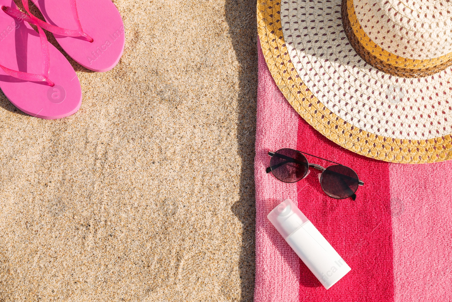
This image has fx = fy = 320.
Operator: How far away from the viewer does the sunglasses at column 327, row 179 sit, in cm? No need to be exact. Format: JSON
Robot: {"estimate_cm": 47}
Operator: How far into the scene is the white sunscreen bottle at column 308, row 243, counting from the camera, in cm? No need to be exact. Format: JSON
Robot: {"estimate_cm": 44}
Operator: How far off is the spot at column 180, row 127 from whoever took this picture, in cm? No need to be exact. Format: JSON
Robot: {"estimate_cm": 49}
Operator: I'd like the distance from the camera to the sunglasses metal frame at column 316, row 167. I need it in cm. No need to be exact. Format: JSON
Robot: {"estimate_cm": 47}
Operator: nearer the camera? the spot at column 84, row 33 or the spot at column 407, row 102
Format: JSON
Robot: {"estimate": "spot at column 407, row 102"}
